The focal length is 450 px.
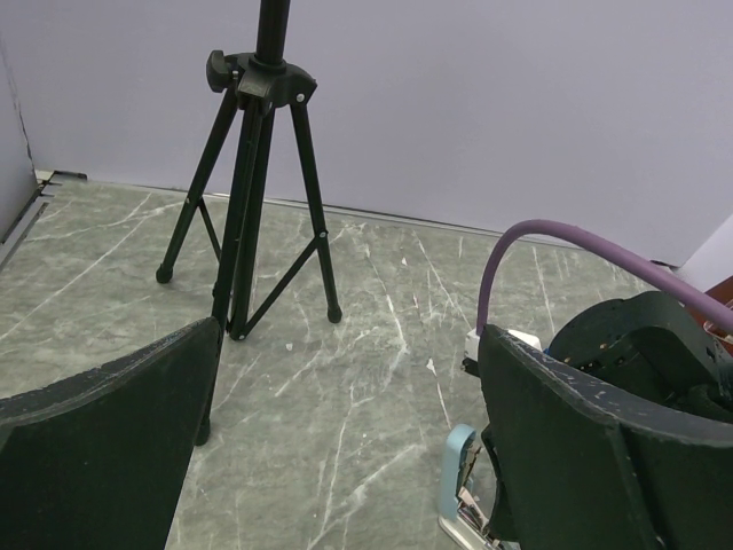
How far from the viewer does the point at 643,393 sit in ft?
0.769

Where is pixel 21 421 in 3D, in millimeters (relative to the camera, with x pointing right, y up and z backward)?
(-52, -22, -68)

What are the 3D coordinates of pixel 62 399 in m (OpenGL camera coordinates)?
(-0.055, -0.022, -0.081)

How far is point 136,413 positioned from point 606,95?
2.559 feet

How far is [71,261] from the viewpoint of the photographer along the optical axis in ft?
1.760

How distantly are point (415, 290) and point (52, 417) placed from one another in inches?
23.62

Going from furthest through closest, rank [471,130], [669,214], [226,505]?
1. [669,214]
2. [471,130]
3. [226,505]

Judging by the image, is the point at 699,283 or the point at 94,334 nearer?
the point at 94,334

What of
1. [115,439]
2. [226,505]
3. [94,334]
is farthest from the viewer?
[94,334]

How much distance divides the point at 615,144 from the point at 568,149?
0.263 feet

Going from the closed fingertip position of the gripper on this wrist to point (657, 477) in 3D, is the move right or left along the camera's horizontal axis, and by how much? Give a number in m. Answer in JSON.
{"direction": "right", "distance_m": 0.044}

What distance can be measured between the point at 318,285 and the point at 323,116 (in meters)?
0.256

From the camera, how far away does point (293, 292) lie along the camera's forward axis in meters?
0.592

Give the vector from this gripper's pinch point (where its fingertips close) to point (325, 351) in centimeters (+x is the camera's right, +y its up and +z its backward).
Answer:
(-4.1, -7.0, -38.8)

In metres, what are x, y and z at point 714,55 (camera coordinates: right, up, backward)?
(0.510, 0.325, -0.649)

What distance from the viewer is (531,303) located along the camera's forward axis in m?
0.709

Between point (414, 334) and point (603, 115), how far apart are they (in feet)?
1.528

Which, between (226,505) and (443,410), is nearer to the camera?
(226,505)

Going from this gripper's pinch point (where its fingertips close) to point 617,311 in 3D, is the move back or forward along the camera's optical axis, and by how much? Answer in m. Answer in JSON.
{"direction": "forward", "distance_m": 0.102}

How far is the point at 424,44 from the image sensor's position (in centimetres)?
60.7

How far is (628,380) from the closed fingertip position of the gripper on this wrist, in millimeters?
172

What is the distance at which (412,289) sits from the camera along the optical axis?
2.161ft

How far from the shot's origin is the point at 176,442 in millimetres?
117

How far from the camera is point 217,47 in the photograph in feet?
1.870

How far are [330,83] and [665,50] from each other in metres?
0.486

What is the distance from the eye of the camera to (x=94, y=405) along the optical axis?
82mm

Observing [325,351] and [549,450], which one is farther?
[325,351]
